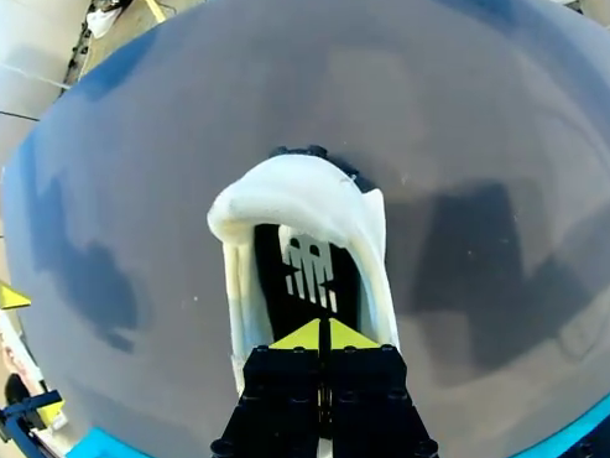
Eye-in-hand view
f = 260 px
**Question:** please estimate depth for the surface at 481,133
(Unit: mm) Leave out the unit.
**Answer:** 164

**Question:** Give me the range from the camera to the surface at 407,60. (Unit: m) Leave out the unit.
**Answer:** 0.17

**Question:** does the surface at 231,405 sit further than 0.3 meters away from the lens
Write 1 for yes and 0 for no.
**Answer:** 0

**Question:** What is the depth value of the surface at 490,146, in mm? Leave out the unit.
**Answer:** 164

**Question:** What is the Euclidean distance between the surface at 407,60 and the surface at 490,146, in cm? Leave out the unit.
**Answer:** 10

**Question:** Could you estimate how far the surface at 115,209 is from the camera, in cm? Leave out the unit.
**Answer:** 23

